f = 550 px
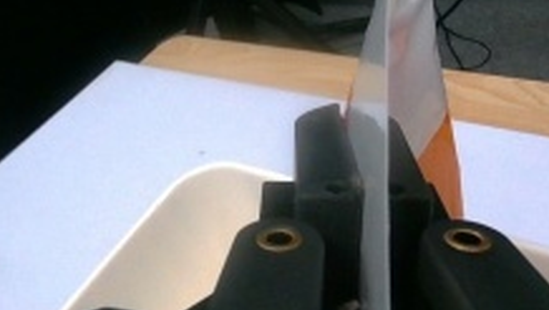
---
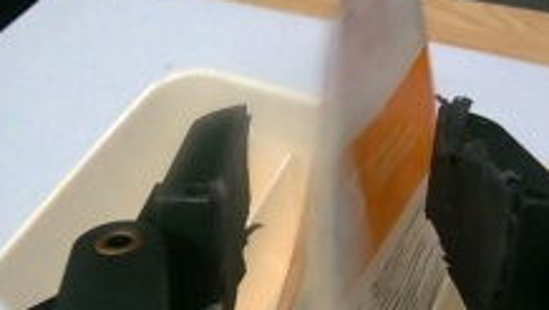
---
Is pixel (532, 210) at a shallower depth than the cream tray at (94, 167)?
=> yes
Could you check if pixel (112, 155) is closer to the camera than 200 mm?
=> no
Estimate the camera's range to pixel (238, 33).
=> Looking through the camera, pixel (238, 33) is about 417 mm away.
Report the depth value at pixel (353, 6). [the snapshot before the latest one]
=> From where the picture was taken, pixel (353, 6) is about 1748 mm away.
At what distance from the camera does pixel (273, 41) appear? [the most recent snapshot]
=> Pixel (273, 41) sits 405 mm from the camera.
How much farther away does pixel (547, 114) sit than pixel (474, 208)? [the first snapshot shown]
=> The offset in depth of pixel (547, 114) relative to pixel (474, 208) is 61 mm.
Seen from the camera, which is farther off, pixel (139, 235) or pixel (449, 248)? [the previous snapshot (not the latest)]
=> Comparing pixel (449, 248) and pixel (139, 235), the more distant object is pixel (139, 235).
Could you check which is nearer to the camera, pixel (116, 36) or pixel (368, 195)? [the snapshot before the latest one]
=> The nearer to the camera, of pixel (116, 36) and pixel (368, 195), is pixel (368, 195).
